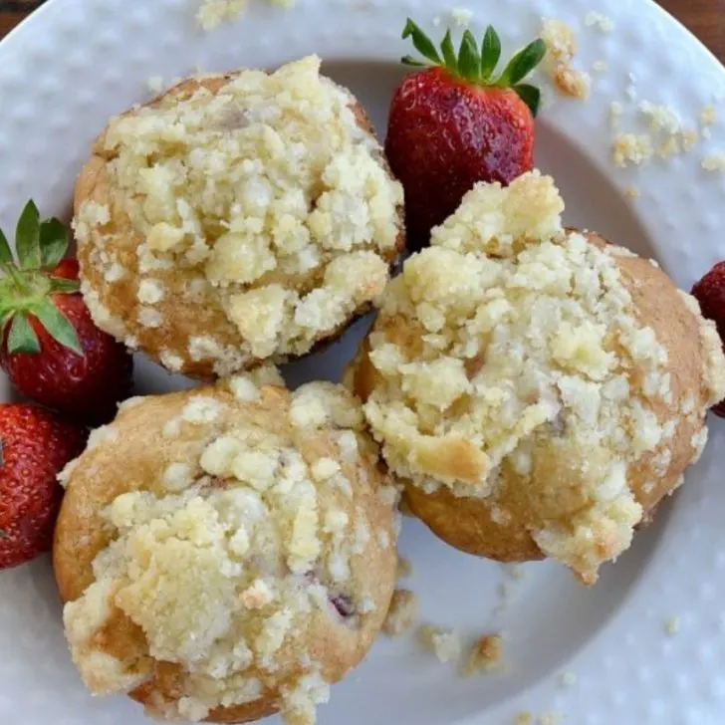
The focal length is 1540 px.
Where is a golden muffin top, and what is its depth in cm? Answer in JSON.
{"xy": [239, 217], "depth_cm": 32.1}
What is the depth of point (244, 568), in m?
0.312
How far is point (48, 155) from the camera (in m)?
0.367
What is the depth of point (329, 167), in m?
0.325
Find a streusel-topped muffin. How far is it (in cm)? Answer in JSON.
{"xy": [537, 381], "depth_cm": 31.9}
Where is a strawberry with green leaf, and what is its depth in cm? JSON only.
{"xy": [459, 123], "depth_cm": 34.7}
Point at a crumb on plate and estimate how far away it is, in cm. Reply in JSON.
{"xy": [563, 60], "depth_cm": 37.4}
